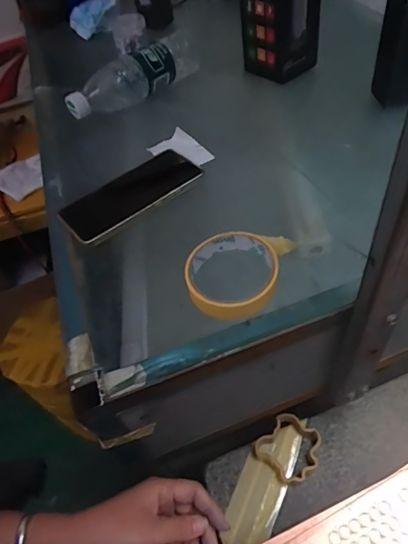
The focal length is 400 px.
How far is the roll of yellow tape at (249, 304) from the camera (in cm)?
36.4
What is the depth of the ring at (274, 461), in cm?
49.6
